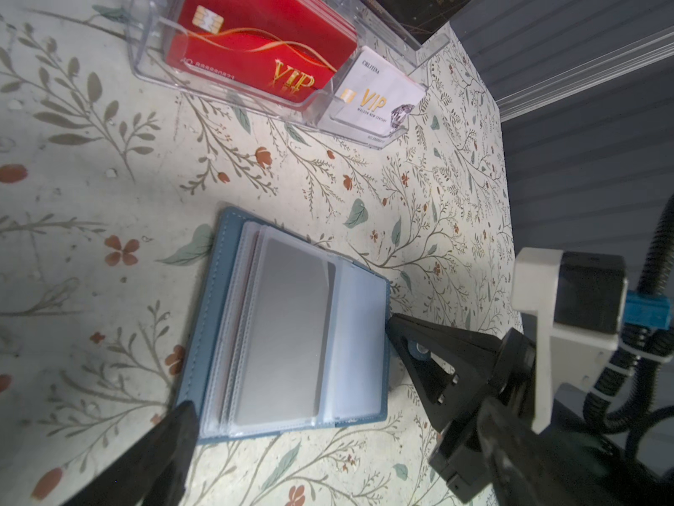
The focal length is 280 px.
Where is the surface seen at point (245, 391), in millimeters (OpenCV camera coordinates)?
(-45, 64, 141)

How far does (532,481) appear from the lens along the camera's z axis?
6.9cm

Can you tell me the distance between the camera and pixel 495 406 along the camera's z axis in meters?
0.086

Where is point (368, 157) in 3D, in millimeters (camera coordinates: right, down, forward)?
(28, -80, 254)

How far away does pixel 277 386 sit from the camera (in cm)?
15.3

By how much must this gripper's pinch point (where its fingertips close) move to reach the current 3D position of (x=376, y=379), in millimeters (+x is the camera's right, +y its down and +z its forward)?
(32, 40, 126)

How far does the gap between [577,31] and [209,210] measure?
0.752 m

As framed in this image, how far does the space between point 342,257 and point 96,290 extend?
138mm

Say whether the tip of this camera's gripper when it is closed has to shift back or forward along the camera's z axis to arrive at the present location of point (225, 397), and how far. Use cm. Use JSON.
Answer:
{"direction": "forward", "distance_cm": 4.0}

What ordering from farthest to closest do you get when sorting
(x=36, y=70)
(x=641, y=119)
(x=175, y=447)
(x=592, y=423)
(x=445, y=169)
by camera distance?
(x=641, y=119) > (x=445, y=169) > (x=592, y=423) > (x=36, y=70) > (x=175, y=447)

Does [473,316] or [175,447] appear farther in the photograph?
[473,316]

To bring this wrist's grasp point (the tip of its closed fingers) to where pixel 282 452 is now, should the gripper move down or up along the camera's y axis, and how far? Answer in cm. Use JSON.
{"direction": "down", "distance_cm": 5.3}

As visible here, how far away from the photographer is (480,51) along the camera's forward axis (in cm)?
58.1

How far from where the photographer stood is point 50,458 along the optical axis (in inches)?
3.74

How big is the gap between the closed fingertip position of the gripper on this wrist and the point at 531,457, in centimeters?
5.4

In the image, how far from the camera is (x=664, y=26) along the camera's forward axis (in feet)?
1.713

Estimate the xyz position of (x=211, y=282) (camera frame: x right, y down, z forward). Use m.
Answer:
(-0.060, 0.013, 0.135)

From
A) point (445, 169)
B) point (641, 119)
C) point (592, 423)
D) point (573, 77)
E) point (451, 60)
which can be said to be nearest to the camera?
point (592, 423)

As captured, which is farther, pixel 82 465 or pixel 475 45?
pixel 475 45

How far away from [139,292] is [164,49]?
103 millimetres

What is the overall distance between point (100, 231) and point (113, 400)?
6.1cm

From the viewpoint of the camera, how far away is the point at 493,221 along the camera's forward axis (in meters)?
0.539

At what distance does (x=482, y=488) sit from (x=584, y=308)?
0.372 ft

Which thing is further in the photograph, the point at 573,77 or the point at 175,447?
the point at 573,77

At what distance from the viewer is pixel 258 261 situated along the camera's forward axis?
15.4 cm

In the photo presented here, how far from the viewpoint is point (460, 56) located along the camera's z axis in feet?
1.637

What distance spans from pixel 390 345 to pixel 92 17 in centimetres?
25.3
